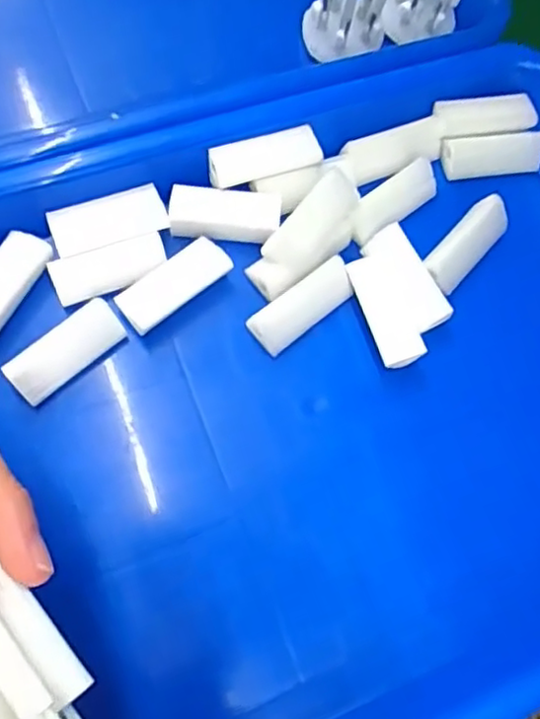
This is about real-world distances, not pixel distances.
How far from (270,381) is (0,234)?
4.83 inches

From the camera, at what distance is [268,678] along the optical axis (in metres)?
0.23

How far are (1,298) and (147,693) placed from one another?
0.509 ft

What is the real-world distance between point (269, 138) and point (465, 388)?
0.438 ft

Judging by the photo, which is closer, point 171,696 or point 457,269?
point 171,696

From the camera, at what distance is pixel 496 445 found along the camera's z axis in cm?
26.6

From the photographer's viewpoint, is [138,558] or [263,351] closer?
[138,558]

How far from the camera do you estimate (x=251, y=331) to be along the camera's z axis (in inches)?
10.38

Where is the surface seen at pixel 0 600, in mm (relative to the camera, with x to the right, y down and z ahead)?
(-62, 56, 151)

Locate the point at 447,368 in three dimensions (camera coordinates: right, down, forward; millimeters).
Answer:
(75, 4, 273)

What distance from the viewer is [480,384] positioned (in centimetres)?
27.4

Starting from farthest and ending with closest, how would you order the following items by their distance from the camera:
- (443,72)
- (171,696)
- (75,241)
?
(443,72)
(75,241)
(171,696)

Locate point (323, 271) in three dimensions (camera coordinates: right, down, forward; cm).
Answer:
(2.2, -3.6, 26.2)

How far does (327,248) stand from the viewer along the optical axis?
0.860 feet

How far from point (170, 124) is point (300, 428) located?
0.440 feet

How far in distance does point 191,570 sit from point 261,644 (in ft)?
0.12

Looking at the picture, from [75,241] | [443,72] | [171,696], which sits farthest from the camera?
[443,72]

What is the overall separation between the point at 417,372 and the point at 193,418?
0.09 metres

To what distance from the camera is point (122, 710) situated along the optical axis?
223 millimetres

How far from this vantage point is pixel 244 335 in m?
0.27

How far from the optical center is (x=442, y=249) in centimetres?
27.7

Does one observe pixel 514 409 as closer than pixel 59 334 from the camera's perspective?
No

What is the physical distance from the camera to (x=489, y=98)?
0.970 feet
